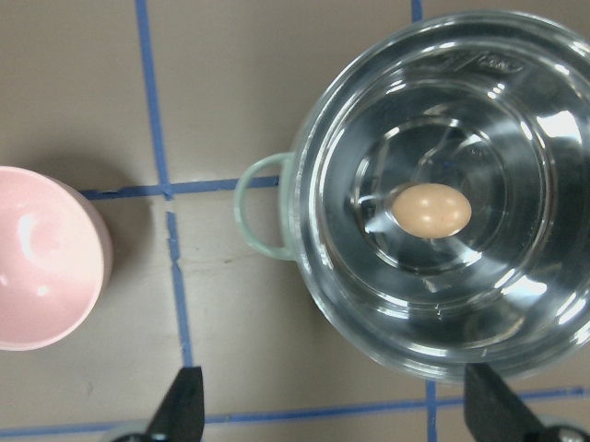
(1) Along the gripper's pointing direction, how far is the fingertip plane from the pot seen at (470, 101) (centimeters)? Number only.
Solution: 19.3
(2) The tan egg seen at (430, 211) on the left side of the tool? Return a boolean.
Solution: False
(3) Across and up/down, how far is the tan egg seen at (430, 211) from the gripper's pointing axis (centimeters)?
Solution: right by 8.7; up by 4.7
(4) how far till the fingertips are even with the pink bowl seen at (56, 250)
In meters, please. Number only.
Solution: 0.239
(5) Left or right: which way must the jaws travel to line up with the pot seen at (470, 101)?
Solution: right
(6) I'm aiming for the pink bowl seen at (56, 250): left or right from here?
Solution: left
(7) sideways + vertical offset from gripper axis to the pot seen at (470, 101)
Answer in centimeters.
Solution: right by 12.2; up by 13.2
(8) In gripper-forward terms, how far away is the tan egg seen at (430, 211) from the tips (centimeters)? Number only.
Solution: 17.1
